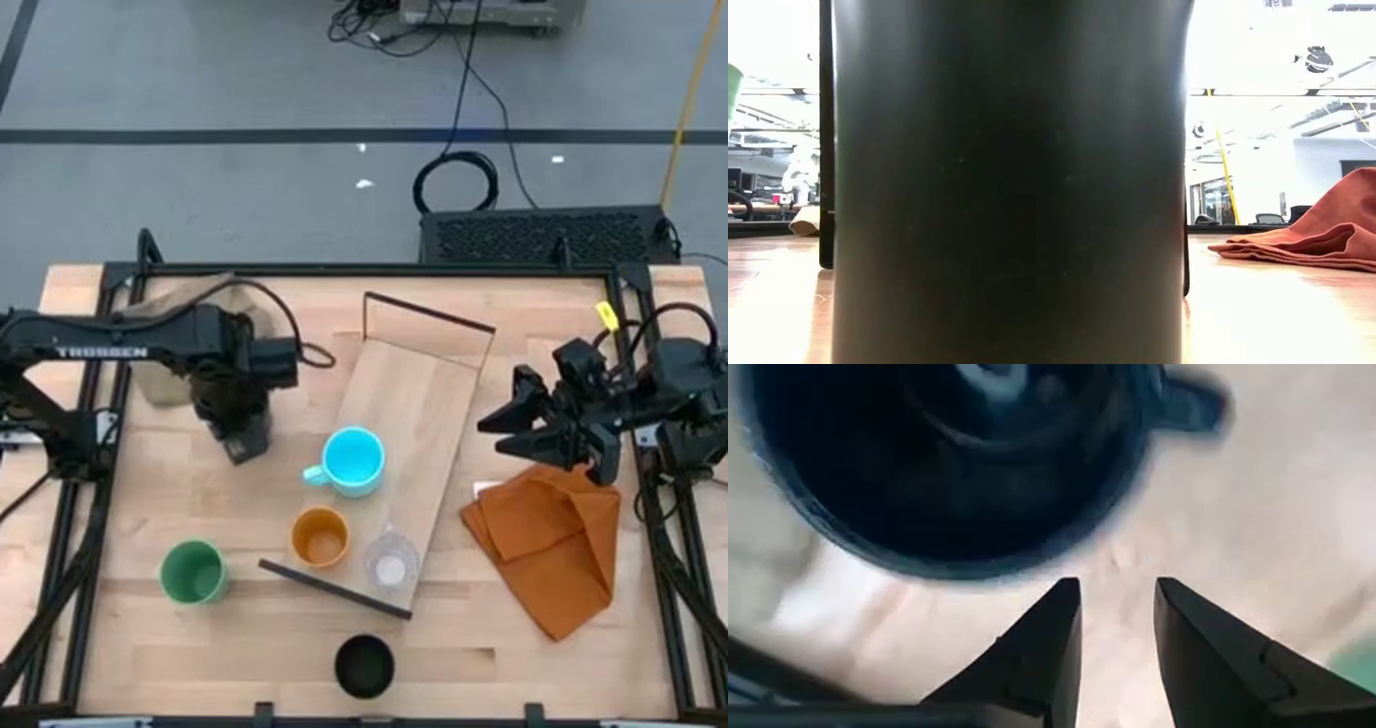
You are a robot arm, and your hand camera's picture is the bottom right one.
[INFO] the spot at pixel (x=1364, y=492) vs the spot at pixel (x=790, y=599) farther: spot at pixel (x=790, y=599)
[INFO] Euclidean the spot at pixel (x=1253, y=499)–the spot at pixel (x=790, y=599) (cm): 22.6
[INFO] the spot at pixel (x=1256, y=622) compared to the spot at pixel (x=1046, y=695), nearer: spot at pixel (x=1046, y=695)
[INFO] viewer distance to the spot at pixel (x=1253, y=499) (cm): 22.1
[INFO] the spot at pixel (x=889, y=610) depth (cm): 25.5
[INFO] the spot at pixel (x=1046, y=695) / the spot at pixel (x=1256, y=622) distance (cm): 22.1
[INFO] range the spot at pixel (x=1364, y=492) to the spot at pixel (x=889, y=610) (cm): 23.2
[INFO] the spot at pixel (x=1258, y=423) distance to camera (cm): 20.3
